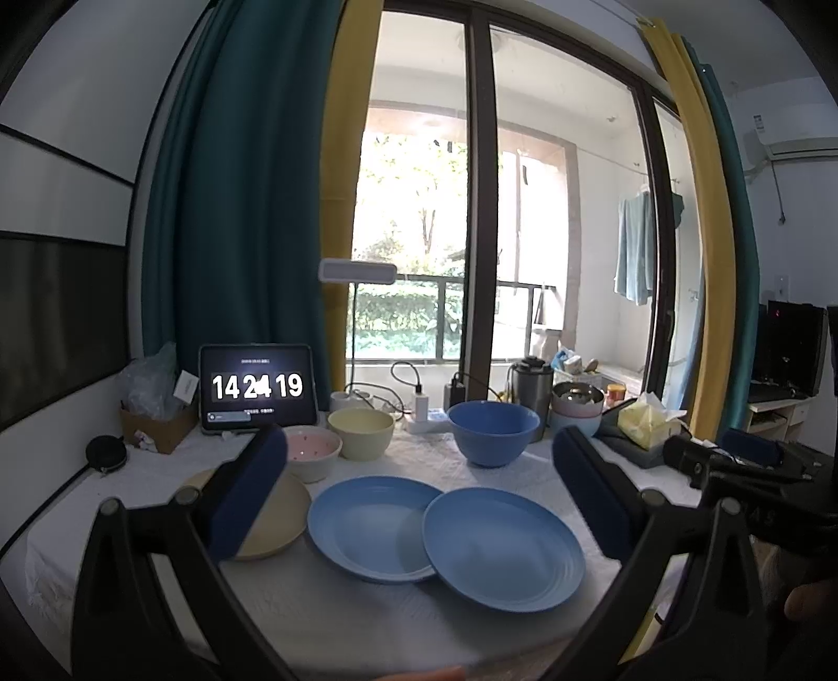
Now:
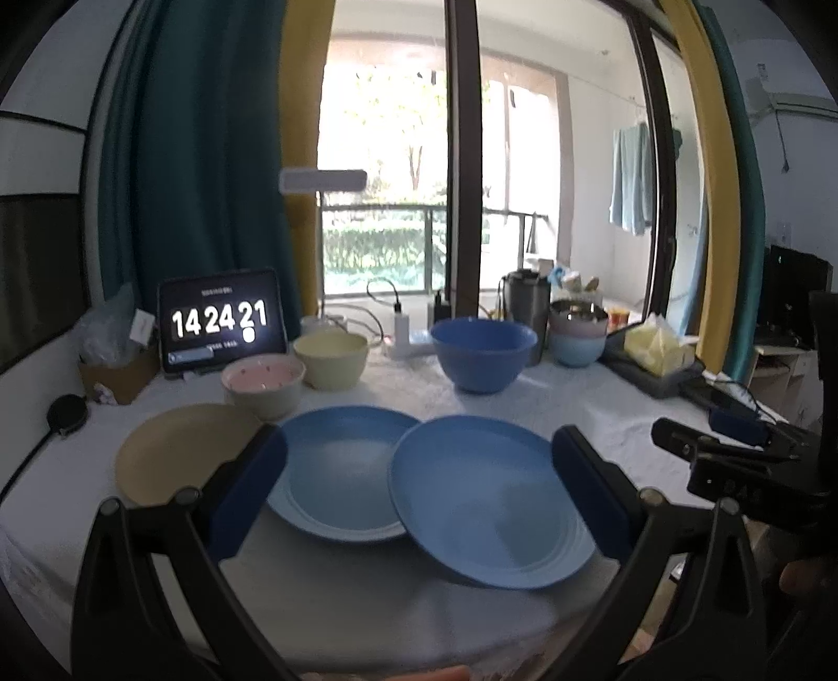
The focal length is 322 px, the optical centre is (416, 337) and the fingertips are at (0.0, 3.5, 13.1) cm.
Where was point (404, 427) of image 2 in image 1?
[428, 495]
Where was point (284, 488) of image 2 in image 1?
[331, 540]
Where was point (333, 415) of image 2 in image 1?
[366, 483]
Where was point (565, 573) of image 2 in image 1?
[557, 601]
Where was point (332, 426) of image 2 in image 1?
[365, 492]
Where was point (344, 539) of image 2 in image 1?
[383, 579]
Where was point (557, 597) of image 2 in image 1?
[550, 623]
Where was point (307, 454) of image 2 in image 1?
[347, 514]
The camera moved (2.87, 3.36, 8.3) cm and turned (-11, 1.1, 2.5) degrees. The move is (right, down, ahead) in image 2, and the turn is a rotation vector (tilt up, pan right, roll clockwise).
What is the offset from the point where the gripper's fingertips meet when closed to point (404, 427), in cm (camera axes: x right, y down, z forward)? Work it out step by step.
Match in image 1: (428, 495)
Lens distortion: too large to triangulate
Depth ≈ 36.3 cm
Right of the camera ≈ -1.5 cm
Down from the camera ≈ 10.3 cm
Offset = (right, down, depth) - fingertips = (-1.5, 10.3, 36.3) - (0.0, 3.5, 13.1) = (-1.5, 6.8, 23.2) cm
Would the fingertips close on that exact spot? no
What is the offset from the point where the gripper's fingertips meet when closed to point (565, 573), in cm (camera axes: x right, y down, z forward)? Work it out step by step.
Match in image 1: (557, 601)
Lens distortion: too large to triangulate
Depth ≈ 16.2 cm
Right of the camera ≈ 10.4 cm
Down from the camera ≈ 16.5 cm
Offset = (right, down, depth) - fingertips = (10.4, 16.5, 16.2) - (0.0, 3.5, 13.1) = (10.4, 13.0, 3.1) cm
Would the fingertips close on that exact spot? no
